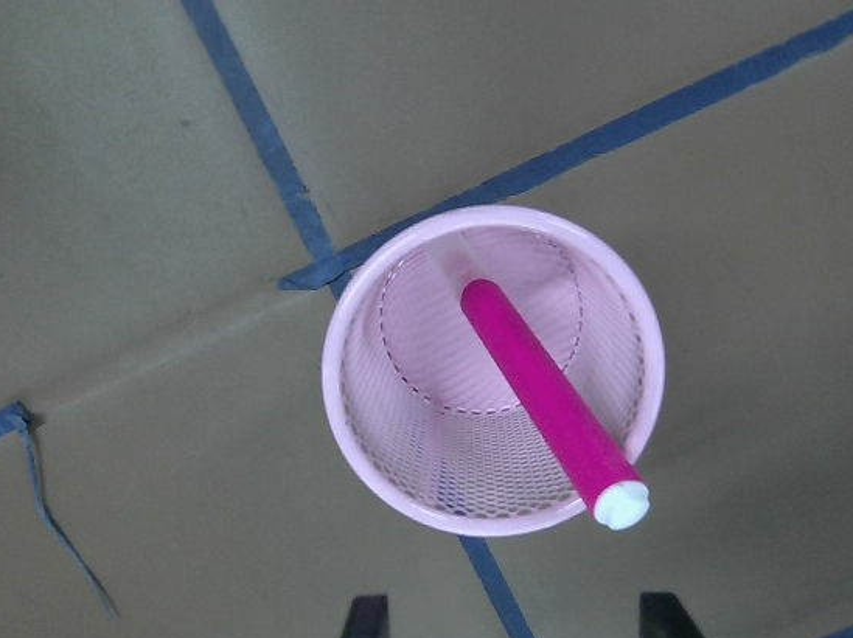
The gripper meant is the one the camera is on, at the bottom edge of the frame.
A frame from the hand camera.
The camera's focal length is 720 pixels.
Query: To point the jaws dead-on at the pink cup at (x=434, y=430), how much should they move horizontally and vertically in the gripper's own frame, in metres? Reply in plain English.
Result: In the end effector's frame, pointing the fingers straight at the pink cup at (x=434, y=430) calls for a shift of 0.021 m left and 0.025 m up.
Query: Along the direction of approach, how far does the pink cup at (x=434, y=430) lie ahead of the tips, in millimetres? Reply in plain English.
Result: The along-axis distance from the fingertips to the pink cup at (x=434, y=430) works out to 104 mm.
